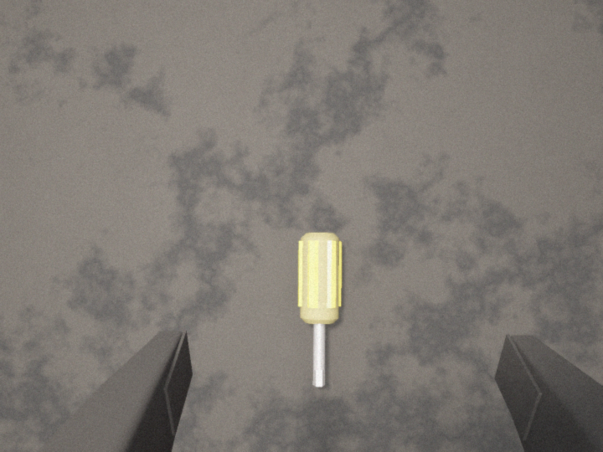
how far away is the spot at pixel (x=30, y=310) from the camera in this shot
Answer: About 311 millimetres.
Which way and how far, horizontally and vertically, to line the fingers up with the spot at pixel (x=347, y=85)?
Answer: Right: 17 millimetres / up: 16 millimetres.
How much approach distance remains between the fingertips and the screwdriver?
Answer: About 144 millimetres.
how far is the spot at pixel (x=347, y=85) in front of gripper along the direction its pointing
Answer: About 238 millimetres.
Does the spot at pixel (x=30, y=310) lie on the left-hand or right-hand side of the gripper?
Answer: Left.
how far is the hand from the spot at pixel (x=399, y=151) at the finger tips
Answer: About 221 millimetres.
